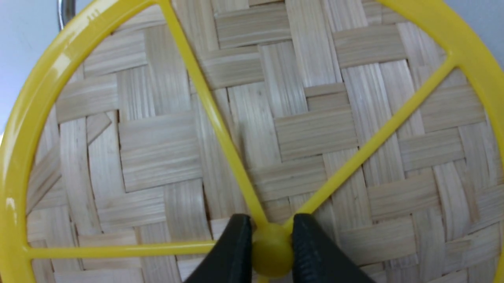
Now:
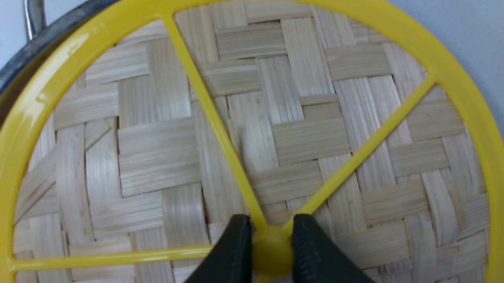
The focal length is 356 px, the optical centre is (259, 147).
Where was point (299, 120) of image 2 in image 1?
[303, 112]
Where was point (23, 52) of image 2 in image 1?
hidden
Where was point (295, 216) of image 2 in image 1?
on the gripper
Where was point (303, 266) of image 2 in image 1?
on the gripper
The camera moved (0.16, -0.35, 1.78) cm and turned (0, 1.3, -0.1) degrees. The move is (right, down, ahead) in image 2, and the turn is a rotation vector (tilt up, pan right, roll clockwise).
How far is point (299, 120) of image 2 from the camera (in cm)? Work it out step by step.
Same point in image 1: (303, 112)
Lens distortion: small
Without the rotation = (303, 112) rotated by (0, -1.3, 0.1) degrees = (295, 112)
Shift in y = 112 - 120 = -8 px, too small to triangulate
Estimated depth: about 11.5 cm
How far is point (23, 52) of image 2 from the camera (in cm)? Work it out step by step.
Same point in image 1: hidden, so can't triangulate
Estimated depth: about 14.7 cm
